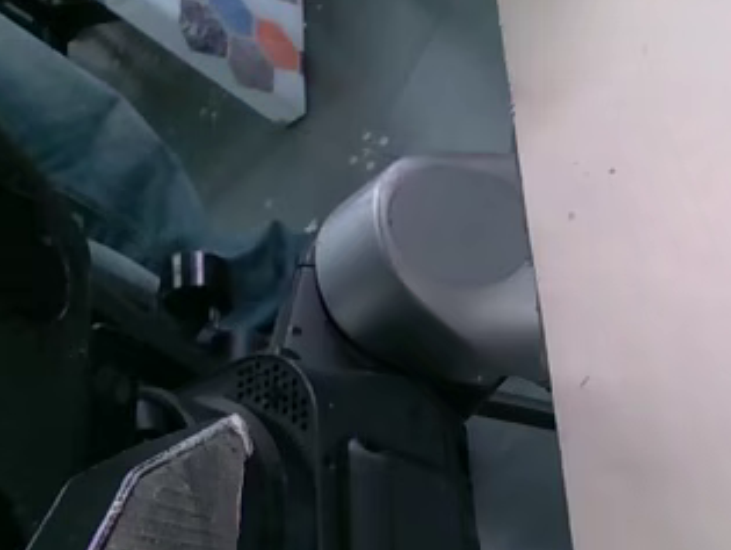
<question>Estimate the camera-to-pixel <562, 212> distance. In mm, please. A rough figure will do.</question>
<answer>roughly 157 millimeters</answer>
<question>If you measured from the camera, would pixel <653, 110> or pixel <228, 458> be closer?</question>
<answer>pixel <228, 458></answer>
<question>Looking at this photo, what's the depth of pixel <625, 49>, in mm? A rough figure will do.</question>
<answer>roughly 164 millimeters</answer>
